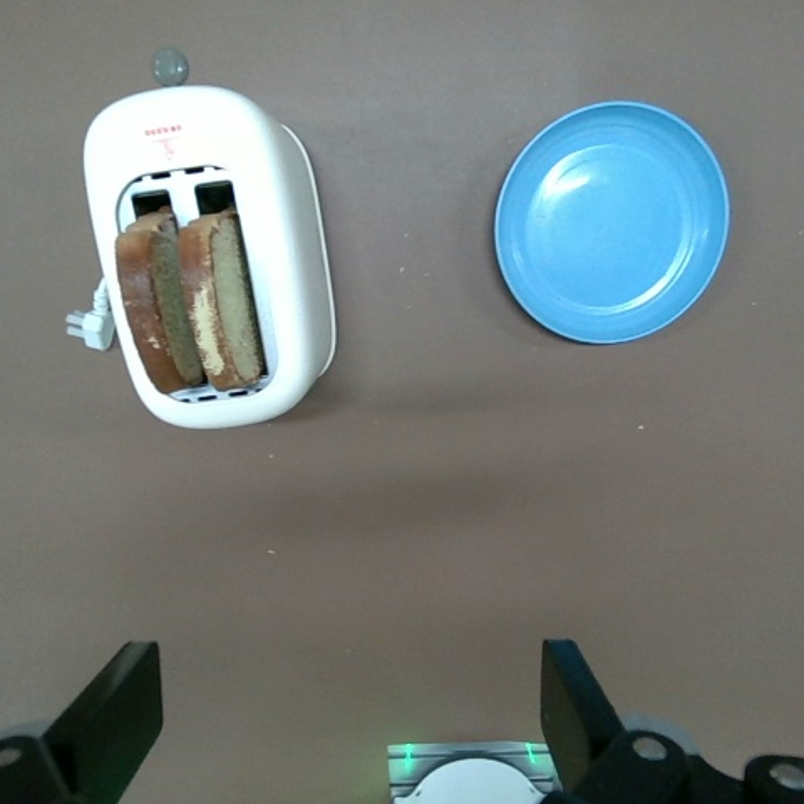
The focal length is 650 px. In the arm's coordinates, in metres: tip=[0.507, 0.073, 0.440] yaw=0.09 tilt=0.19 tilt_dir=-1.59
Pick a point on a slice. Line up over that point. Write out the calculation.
Slice: pixel (218, 300)
Where the gripper would land: (392, 343)
Error right in the picture ~ -0.091 m
Error up in the picture ~ 0.065 m
Picture right, in the arm's axes = (cos(yaw), sin(yaw)) = (cos(0.09), sin(0.09)) = (0.996, 0.090)
Picture up, in the arm's axes = (-sin(yaw), cos(yaw)) = (-0.090, 0.996)
Move = error right * picture right + error up * picture up = -0.091 * (0.996, 0.090) + 0.065 * (-0.090, 0.996) = (-0.096, 0.057) m
Target = tip + move = (0.507, 0.073) + (-0.096, 0.057) = (0.411, 0.130) m
Distance to move = sqrt((-0.096)**2 + 0.057**2) = 0.112 m
Lined up before the move (within 0.02 m)? 0.112 >= 0.02, so no
